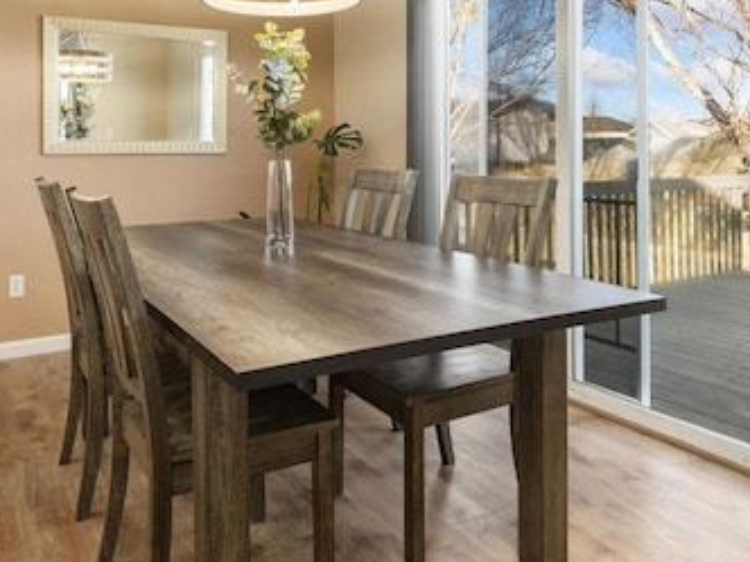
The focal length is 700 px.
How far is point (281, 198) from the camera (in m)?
2.367
